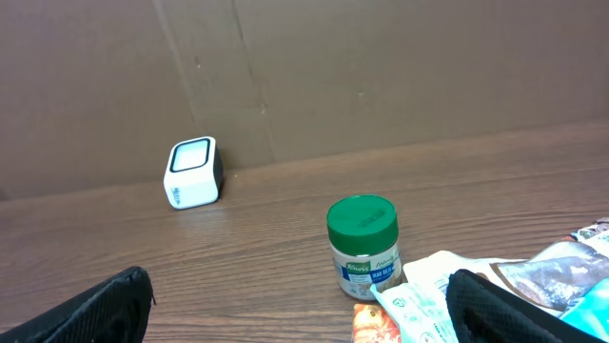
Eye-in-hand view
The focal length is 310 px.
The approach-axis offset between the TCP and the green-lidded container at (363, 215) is 16.9 centimeters.
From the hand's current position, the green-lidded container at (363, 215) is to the right.
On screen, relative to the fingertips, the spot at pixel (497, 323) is lower.
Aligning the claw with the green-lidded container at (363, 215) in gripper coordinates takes 5.5 centimeters right and 8.5 centimeters down.
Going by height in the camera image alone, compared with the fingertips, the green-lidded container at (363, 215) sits higher.
